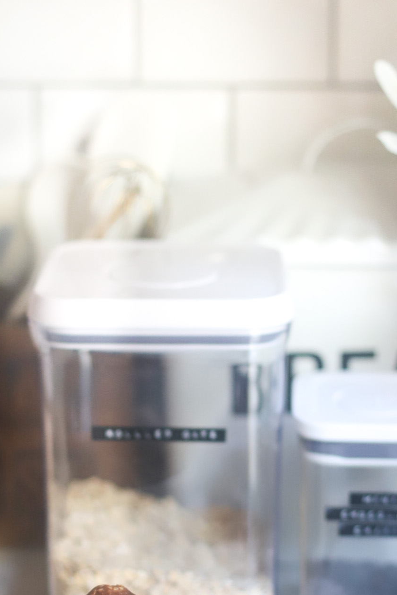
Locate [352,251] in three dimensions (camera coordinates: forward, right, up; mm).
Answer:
(1031, 163, 48)

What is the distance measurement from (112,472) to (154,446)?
0.18 feet

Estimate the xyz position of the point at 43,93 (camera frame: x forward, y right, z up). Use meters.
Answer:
(1.06, -0.17, 0.22)

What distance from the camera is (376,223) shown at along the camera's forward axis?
1035 mm

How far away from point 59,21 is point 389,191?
39 cm

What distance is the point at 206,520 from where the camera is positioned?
90cm

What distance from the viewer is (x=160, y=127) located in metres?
1.06

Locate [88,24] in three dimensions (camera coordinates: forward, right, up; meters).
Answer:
(1.04, -0.11, 0.28)

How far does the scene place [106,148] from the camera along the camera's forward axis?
1.05 meters

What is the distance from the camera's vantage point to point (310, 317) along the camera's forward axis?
3.45 feet

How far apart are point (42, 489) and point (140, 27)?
51cm

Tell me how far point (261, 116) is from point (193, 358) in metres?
0.32

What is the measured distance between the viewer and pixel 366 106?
3.42 feet

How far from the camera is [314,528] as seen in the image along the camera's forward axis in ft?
2.85

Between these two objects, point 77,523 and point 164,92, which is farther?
point 164,92

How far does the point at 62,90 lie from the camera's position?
1.06 meters

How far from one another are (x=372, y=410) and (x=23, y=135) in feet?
1.60

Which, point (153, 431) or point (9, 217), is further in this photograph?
point (9, 217)

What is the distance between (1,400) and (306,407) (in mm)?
384

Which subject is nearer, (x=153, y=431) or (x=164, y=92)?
(x=153, y=431)

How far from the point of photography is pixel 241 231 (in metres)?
1.05
